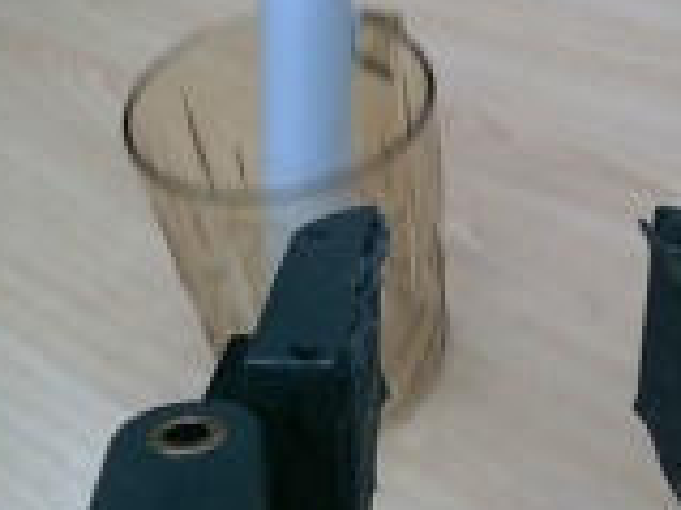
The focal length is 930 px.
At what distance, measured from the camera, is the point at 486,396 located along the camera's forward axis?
278 mm

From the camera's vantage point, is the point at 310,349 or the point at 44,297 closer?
the point at 310,349

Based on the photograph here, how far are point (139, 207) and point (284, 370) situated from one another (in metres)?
0.30

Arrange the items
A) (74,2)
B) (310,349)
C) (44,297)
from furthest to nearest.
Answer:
(74,2) > (44,297) > (310,349)

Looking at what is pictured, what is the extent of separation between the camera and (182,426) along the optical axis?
71mm

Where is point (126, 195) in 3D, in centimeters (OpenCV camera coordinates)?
(-8.1, -2.3, 36.9)

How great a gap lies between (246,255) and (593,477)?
0.371 feet

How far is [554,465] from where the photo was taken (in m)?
0.26

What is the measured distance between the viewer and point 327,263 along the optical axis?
0.09 meters

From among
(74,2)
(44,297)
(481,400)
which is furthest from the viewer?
(74,2)

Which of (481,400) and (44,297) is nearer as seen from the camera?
(481,400)

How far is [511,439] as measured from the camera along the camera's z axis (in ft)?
0.88

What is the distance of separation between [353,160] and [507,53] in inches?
7.12

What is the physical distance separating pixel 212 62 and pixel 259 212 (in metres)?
0.06

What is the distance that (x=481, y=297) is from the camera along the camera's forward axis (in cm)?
30.6

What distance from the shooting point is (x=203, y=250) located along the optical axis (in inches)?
9.87

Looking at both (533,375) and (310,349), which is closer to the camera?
(310,349)

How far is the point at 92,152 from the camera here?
0.39 metres

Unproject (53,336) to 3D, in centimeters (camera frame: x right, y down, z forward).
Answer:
(-9.5, 2.7, 32.2)

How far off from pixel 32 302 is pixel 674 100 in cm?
25.5

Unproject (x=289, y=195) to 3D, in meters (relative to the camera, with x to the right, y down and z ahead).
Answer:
(-0.012, -0.015, 0.232)

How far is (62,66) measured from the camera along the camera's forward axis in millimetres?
440

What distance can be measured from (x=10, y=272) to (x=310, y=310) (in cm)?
29.0
